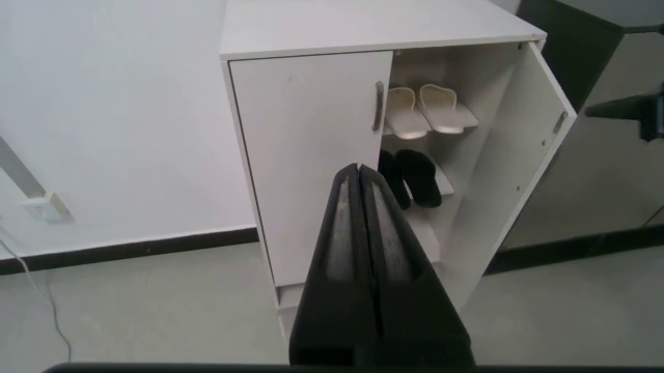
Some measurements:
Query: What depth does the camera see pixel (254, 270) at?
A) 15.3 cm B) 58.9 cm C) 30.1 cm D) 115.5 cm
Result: D) 115.5 cm
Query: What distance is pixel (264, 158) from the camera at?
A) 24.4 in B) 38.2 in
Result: A) 24.4 in
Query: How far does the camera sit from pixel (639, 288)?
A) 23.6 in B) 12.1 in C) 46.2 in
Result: C) 46.2 in
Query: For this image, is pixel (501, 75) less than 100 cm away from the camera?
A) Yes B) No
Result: A) Yes
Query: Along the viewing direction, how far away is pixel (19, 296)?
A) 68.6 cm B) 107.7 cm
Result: B) 107.7 cm
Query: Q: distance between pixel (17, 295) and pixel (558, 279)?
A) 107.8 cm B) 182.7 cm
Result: B) 182.7 cm
